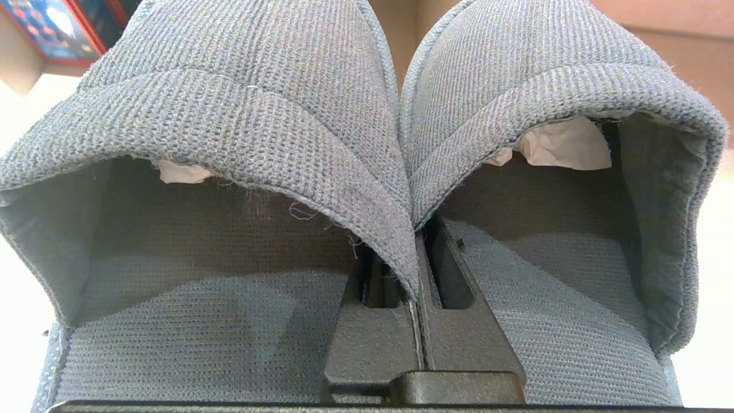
Input: Is it pixel (703,59) or pixel (77,71) that's closer to the camera?
Options: pixel (77,71) | pixel (703,59)
Output: pixel (77,71)
Input: Please compute the straight-line distance between pixel (26,54) and pixel (71,71).
Options: 8.3 in | 4.0 in | 5.7 in | 2.7 in
Output: 2.7 in
Input: Camera distance of pixel (18,61)?
Options: 8.4 in | 27.7 in | 15.2 in
Output: 27.7 in
Input: What's the distance to pixel (38,28) from the camera position?
Options: 27.1 in | 52.0 in
Output: 27.1 in
Input: At what distance from the camera does pixel (71,71) appear?
Options: 14.8 in | 29.8 in
Output: 29.8 in
Input: How far is pixel (26,54) from me, looking through this camera?
Options: 28.2 in | 13.2 in
Output: 28.2 in
